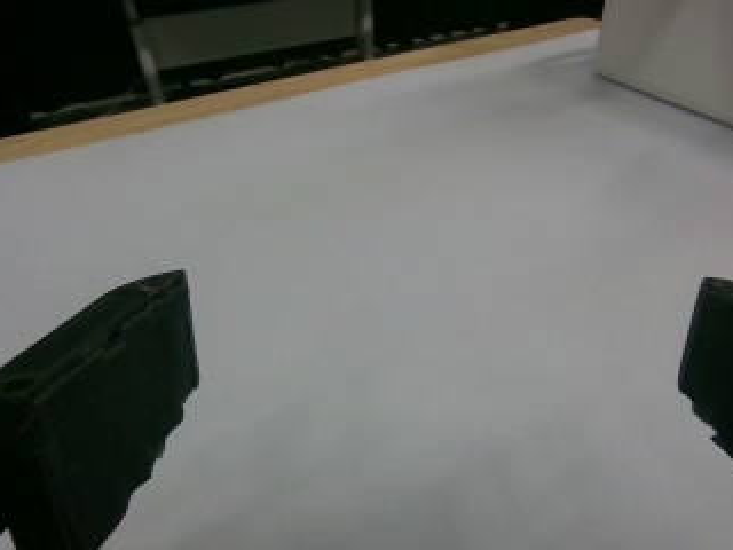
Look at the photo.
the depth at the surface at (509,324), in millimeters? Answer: 219 mm
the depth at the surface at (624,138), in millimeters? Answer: 351 mm
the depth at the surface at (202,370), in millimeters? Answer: 206 mm
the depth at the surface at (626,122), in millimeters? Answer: 370 mm
